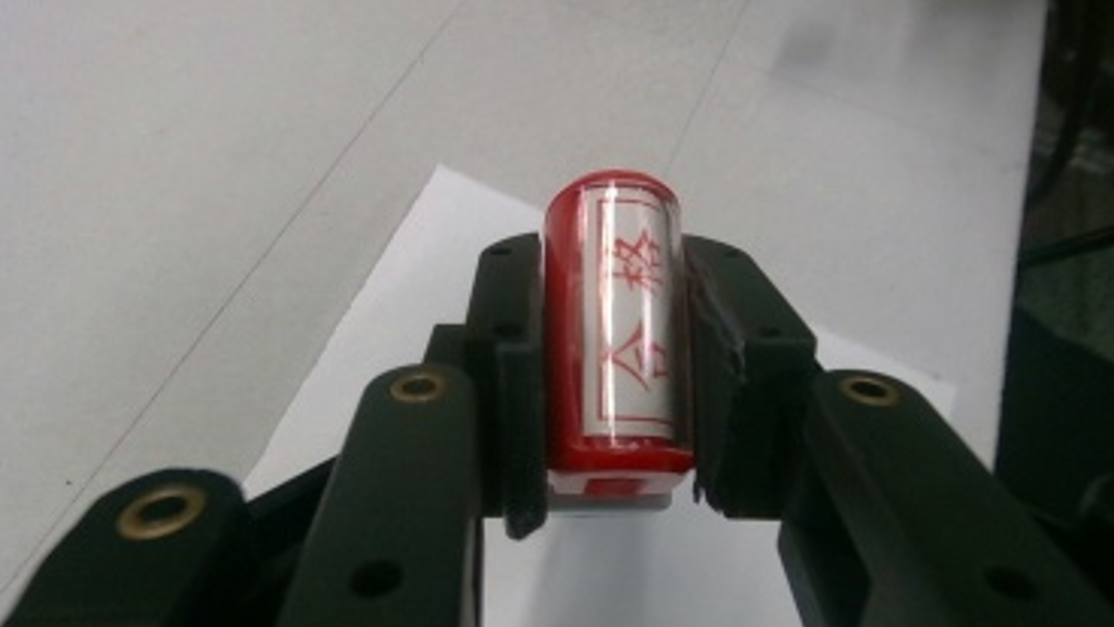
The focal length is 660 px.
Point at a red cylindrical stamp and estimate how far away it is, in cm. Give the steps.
Pixel: (619, 398)
Opposite edges: (611, 170), (621, 494)
Apparent size = √((621 − 611)² + (494 − 170)²) = 324 px
True size ≈ 5.1 cm
Distance from the camera = focal length × true size ÷ apparent size = 660 × 5.1 ÷ 324 = 10.4 cm
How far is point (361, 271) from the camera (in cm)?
18.2
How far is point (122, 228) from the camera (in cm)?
18.2
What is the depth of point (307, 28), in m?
0.222
